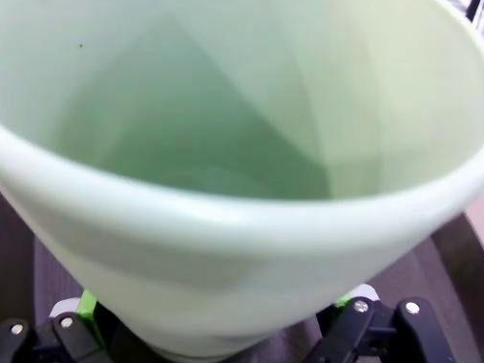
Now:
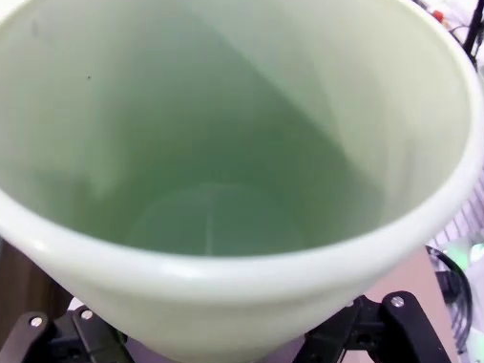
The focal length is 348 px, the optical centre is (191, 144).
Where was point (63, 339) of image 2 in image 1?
on the gripper
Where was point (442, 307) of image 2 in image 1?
out of view
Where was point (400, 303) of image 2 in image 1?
on the gripper
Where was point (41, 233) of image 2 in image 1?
on the gripper
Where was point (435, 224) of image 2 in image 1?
on the gripper
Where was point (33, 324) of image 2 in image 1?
on the gripper
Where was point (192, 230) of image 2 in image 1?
out of view
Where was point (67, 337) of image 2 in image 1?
on the gripper
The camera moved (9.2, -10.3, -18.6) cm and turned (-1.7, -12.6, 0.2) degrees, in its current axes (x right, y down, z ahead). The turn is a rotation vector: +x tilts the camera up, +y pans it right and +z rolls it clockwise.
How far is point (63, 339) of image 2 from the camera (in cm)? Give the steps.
Same point in image 1: it moves with the camera, so can't triangulate
Estimated depth: about 8.7 cm
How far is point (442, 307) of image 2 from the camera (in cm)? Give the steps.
Same point in image 1: out of view, so can't triangulate
Estimated depth: about 29.3 cm
